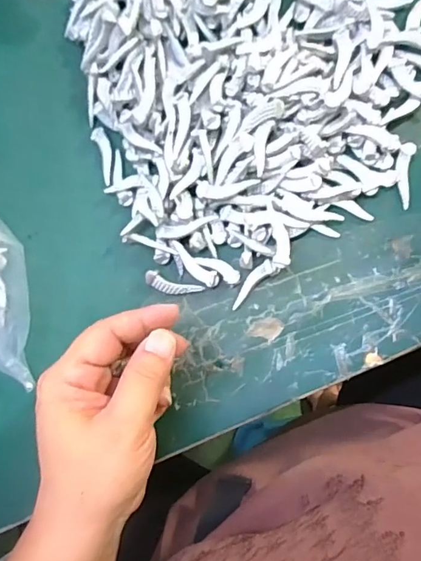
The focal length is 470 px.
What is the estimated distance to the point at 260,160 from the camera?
0.292 meters

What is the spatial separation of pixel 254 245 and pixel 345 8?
6.31 inches

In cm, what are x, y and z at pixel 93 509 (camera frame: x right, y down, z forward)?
(-5.6, 11.2, 22.1)

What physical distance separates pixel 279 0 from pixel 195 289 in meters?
0.200

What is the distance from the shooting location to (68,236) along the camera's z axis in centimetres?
34.1

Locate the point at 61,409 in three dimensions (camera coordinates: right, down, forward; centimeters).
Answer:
(-7.1, 6.4, 23.0)

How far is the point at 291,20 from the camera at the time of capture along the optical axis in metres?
0.330

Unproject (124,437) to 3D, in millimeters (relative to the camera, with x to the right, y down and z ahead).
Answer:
(-40, 76, 219)

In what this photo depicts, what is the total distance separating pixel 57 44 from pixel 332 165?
0.221 meters

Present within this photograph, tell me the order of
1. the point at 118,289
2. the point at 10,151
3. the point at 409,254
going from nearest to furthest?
the point at 409,254
the point at 118,289
the point at 10,151

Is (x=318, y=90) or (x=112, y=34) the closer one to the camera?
(x=318, y=90)

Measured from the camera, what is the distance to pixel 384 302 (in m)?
0.279

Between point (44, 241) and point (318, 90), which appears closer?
point (318, 90)

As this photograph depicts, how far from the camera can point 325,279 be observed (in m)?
0.291

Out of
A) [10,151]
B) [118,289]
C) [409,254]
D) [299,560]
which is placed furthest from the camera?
[10,151]

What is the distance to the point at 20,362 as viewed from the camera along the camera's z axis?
0.321m

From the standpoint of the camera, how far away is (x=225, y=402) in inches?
11.39

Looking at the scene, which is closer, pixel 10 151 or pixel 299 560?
pixel 299 560

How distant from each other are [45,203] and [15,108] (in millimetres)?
77

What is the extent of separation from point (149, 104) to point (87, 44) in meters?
0.071

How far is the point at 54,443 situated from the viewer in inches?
8.94

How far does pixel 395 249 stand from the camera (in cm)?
28.5

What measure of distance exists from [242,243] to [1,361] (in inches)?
7.02
